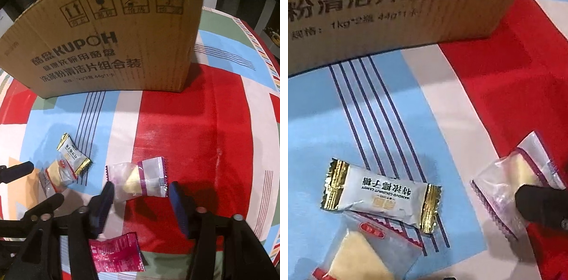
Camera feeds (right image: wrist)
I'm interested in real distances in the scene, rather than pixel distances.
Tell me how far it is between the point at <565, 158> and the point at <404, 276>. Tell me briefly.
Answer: About 14.3 centimetres, straight-line.
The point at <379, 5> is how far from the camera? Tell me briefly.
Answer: Around 14.4 centimetres.
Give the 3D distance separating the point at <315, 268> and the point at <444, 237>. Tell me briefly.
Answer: 6.9 centimetres or so.
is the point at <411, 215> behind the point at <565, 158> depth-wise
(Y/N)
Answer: N
